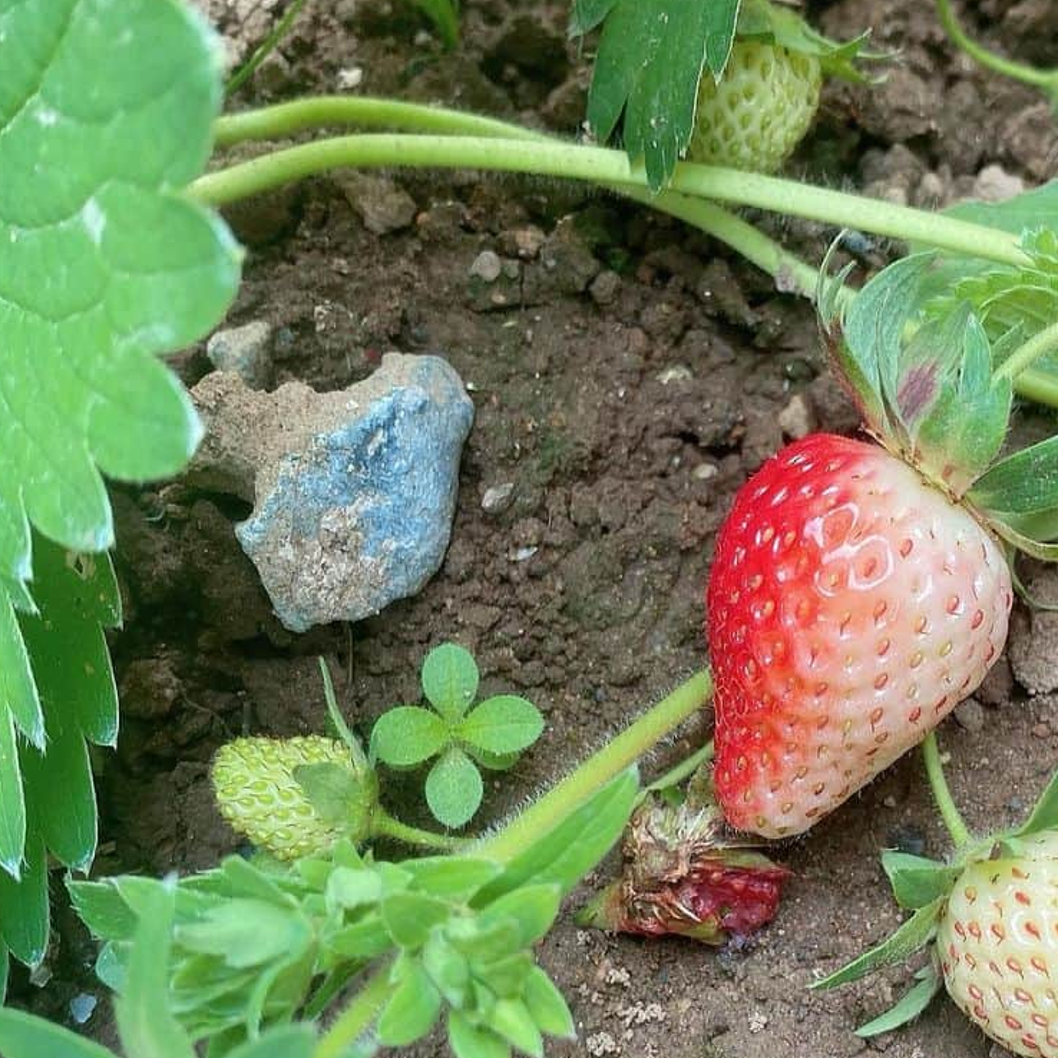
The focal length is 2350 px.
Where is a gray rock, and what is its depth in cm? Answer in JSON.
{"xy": [340, 482], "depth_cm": 19.9}
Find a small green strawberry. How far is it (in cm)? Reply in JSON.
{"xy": [1052, 948], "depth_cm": 17.8}
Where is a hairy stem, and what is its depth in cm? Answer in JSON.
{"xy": [621, 179], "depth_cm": 20.8}
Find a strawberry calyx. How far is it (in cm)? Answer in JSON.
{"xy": [942, 876], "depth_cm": 18.5}
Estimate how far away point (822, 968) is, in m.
0.194
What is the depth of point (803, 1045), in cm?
19.0
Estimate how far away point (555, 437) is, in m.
0.212
